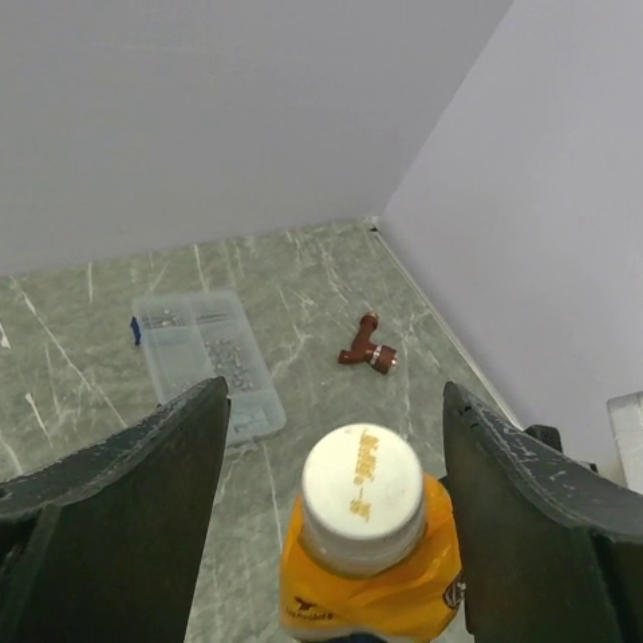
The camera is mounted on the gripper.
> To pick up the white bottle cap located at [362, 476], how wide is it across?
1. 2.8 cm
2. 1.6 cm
1
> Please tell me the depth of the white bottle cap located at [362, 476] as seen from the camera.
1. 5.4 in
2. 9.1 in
1
